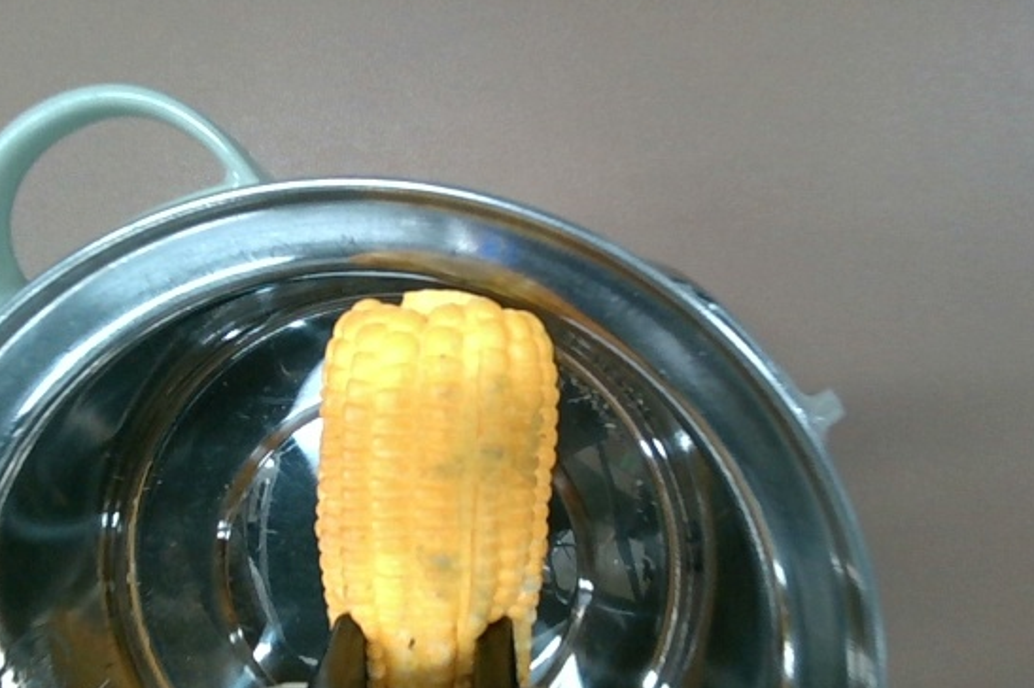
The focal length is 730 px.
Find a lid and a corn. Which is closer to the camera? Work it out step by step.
Lid: at (89, 507), depth: about 21.4 cm
Corn: at (439, 401), depth: about 15.8 cm
Comparison: 15.8 < 21.4
Closer: corn
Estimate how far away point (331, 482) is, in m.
0.162
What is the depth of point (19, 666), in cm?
20.0
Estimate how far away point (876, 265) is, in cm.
28.4
